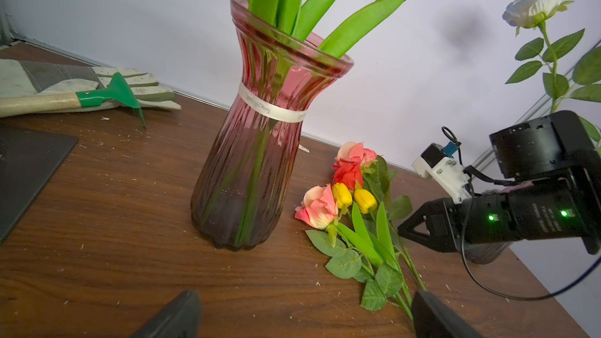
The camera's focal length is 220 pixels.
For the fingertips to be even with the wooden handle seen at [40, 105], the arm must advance 0.21 m.
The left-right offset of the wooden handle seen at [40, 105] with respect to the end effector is 0.31 m left.
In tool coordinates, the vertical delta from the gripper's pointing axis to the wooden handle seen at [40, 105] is 0.03 m up.
